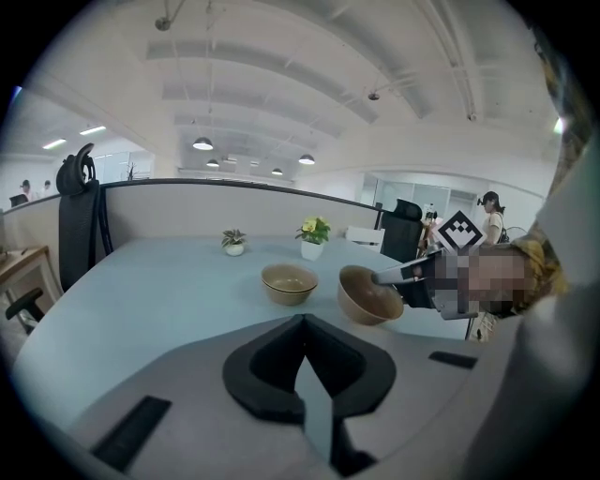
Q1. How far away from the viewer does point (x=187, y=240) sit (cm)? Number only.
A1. 49.0

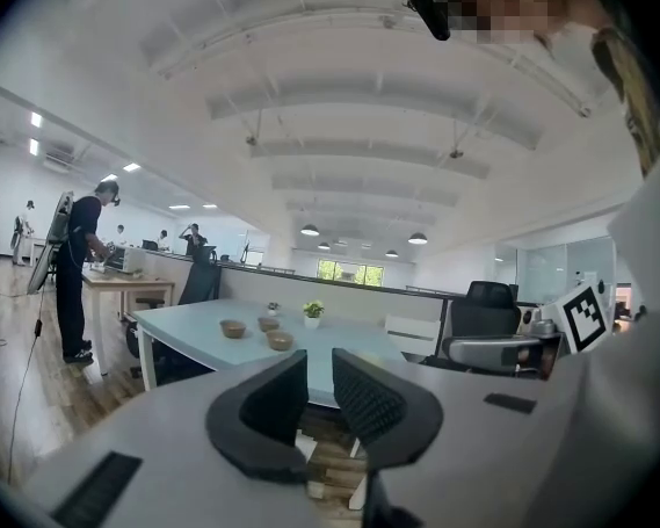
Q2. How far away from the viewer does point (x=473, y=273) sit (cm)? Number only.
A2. 360.1

